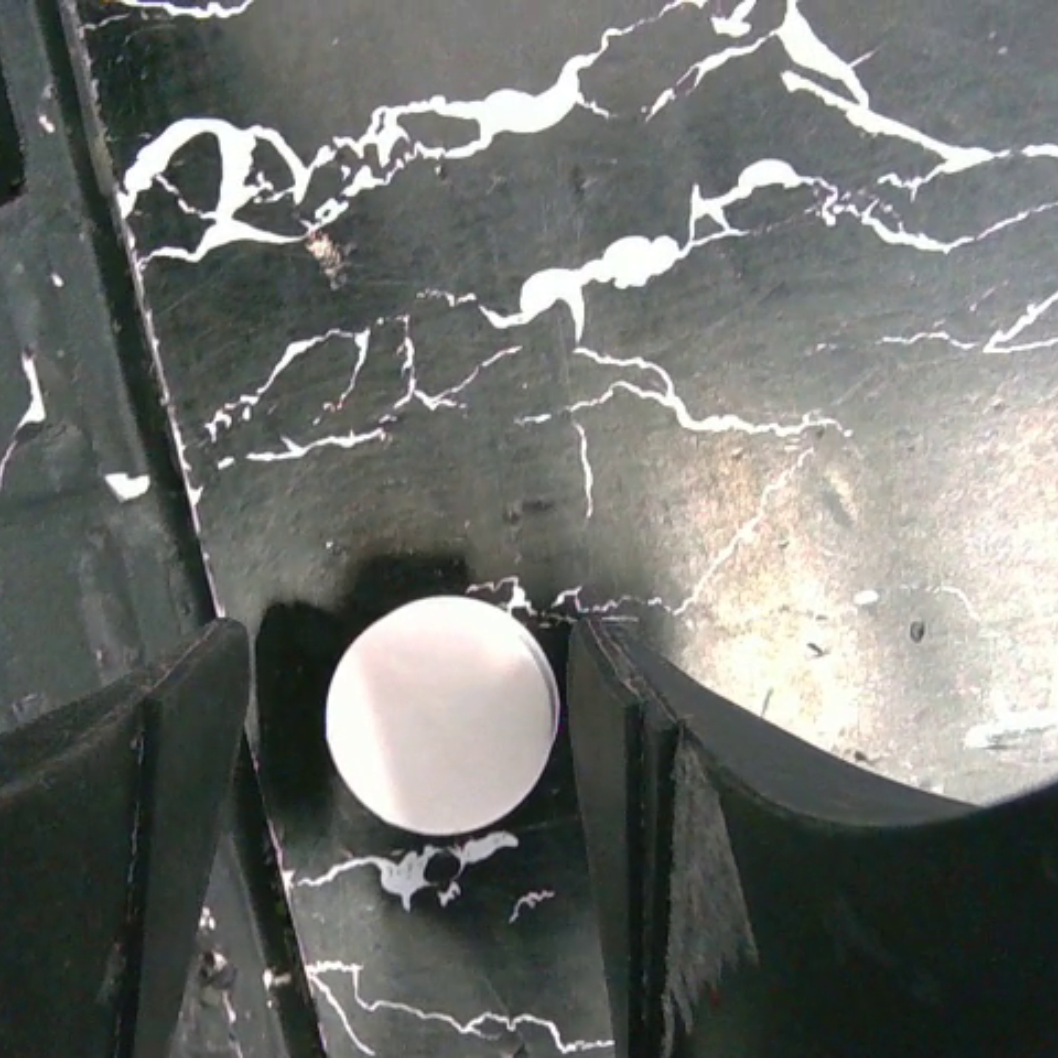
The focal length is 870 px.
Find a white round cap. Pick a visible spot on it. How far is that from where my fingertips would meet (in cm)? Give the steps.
Where the fingertips would meet: at (406, 635), depth: about 14.9 cm
White round cap: at (444, 695), depth: about 14.8 cm
Forward = object depth - fingertip depth = 14.8 - 14.9 = -0.1 cm
Right of the fingertips: about 0.6 cm
Down from the fingertips: about 1.0 cm
Distance = sqrt(forward^2 + right^2 + down^2) = sqrt((-0.1)^2 + 0.6^2 + 1.0^2) = 1.2 cm
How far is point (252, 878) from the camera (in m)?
0.165
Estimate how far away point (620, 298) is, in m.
0.153
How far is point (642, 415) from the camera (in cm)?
15.2
